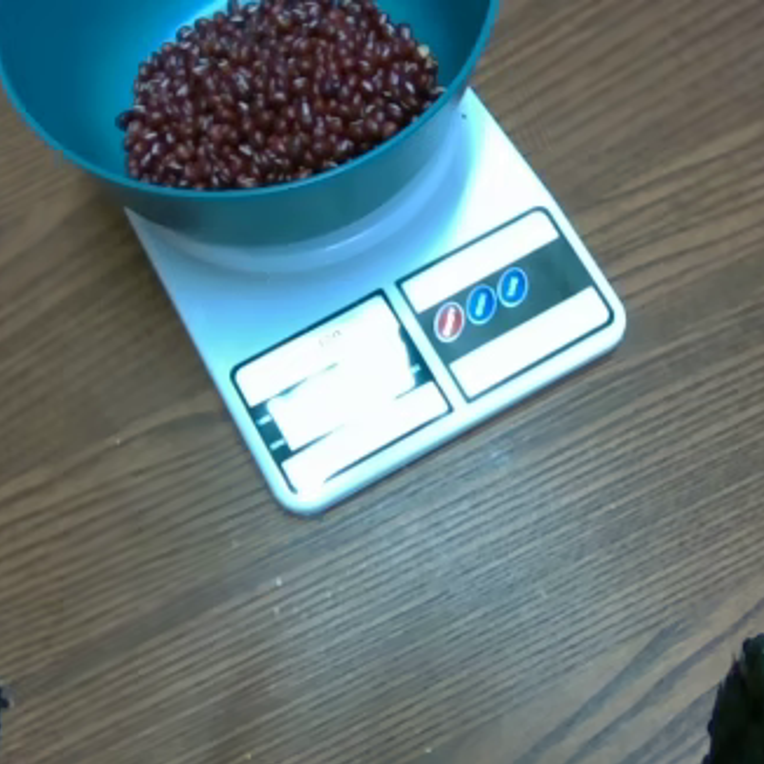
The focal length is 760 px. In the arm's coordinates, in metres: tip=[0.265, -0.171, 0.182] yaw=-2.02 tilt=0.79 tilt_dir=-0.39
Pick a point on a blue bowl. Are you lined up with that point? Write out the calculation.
Blue bowl: pixel (73, 45)
Spot straight below the gripper: (394, 688)
Gap right in the picture ≈ -0.116 m
Gap up in the picture ≈ 0.225 m
Picture right, in the arm's axes = (cos(yaw), sin(yaw)) = (cos(-2.02), sin(-2.02)) = (-0.434, -0.901)
Picture up, in the arm's axes = (-sin(yaw), cos(yaw)) = (0.901, -0.434)
Move = gap right × picture right + gap up × picture up = -0.116 × (-0.434, -0.901) + 0.225 × (0.901, -0.434) = (0.253, 0.007) m
Target = tip + move = (0.265, -0.171) + (0.253, 0.007) = (0.518, -0.164) m
Length of the move = √(0.253² + 0.007²) = 0.253 m
Lined up (within 0.02 m)? 0.253 ≥ 0.02, so no
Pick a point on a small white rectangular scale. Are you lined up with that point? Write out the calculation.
Small white rectangular scale: pixel (380, 329)
Spot straight below the gripper: (394, 688)
Gap right in the picture ≈ -0.004 m
Gap up in the picture ≈ 0.130 m
Picture right, in the arm's axes = (cos(yaw), sin(yaw)) = (cos(-2.02), sin(-2.02)) = (-0.434, -0.901)
Picture up, in the arm's axes = (-sin(yaw), cos(yaw)) = (0.901, -0.434)
Move = gap right × picture right + gap up × picture up = -0.004 × (-0.434, -0.901) + 0.130 × (0.901, -0.434) = (0.119, -0.053) m
Target = tip + move = (0.265, -0.171) + (0.119, -0.053) = (0.384, -0.224) m
Length of the move = √(0.119² + (-0.053)²) = 0.130 m
Lined up (within 0.02 m)? 0.130 ≥ 0.02, so no
